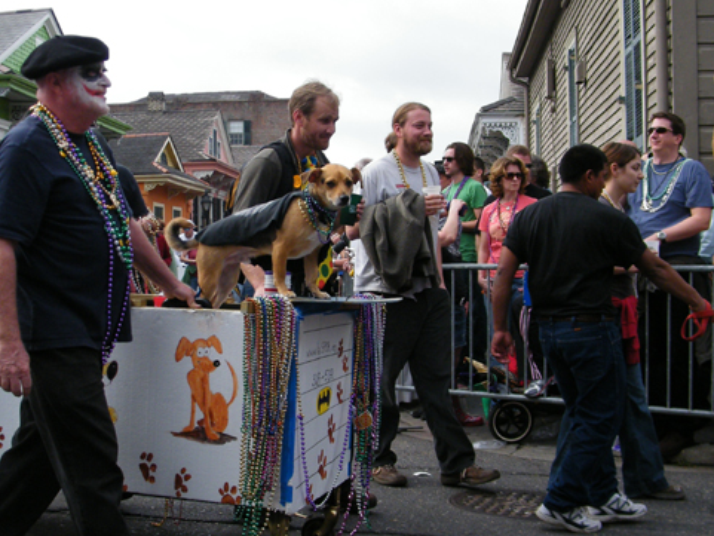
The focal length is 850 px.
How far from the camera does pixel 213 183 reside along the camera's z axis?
45112mm

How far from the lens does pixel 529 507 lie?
15.9 ft

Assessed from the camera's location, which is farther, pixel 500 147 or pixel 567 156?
pixel 500 147

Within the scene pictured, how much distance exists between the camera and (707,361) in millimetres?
5997

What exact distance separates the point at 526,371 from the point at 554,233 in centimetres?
239

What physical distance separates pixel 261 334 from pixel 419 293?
191cm

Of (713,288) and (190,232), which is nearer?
(190,232)

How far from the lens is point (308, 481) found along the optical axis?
11.2ft

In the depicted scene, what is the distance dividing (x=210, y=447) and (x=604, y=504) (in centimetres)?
228

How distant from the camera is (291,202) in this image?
3.44m

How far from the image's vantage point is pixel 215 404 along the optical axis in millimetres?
3335

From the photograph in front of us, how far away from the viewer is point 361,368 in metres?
4.15

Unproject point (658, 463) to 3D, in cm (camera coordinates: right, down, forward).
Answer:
(169, 110, 502)

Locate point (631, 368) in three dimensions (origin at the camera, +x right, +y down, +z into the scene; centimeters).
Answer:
(159, 59, 518)

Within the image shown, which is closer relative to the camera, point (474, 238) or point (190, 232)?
point (190, 232)

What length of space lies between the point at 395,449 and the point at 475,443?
78 centimetres

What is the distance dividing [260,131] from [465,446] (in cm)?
6544

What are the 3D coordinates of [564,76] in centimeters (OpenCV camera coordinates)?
(380, -354, 1616)

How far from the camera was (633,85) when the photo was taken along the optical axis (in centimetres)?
1033

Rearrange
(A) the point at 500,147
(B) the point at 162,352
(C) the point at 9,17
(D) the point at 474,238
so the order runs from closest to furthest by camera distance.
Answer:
(B) the point at 162,352
(D) the point at 474,238
(A) the point at 500,147
(C) the point at 9,17

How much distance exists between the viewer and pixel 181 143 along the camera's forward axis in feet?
148

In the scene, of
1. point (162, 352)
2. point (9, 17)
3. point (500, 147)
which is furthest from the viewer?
point (9, 17)

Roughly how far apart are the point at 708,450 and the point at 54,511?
431cm
